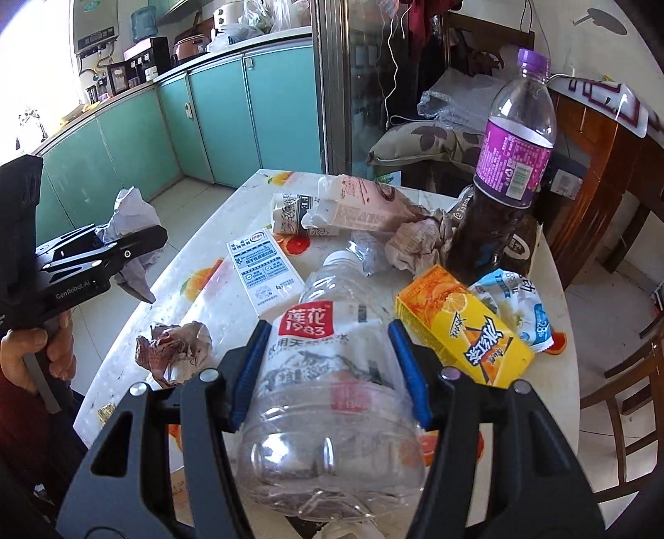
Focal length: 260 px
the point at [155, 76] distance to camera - 99 cm.
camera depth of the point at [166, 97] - 103 cm.
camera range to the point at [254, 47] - 65 cm.
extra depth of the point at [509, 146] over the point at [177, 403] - 8 cm.
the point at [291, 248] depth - 31 cm.
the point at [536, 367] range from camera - 18 cm.
